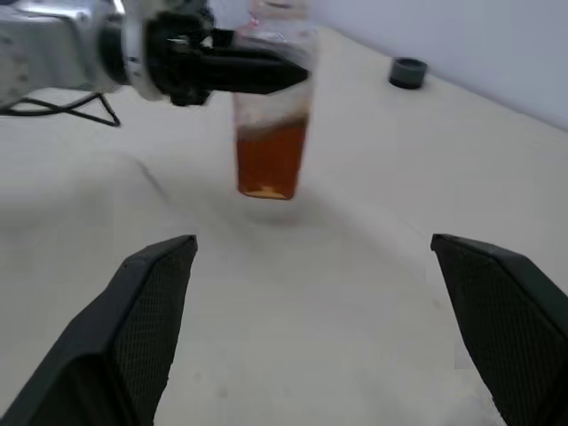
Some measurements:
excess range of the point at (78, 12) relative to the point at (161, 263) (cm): 14.9
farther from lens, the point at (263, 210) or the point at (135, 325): point at (263, 210)
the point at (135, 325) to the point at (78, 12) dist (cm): 24.4
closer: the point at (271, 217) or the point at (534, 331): point at (534, 331)
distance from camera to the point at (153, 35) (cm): 22.0
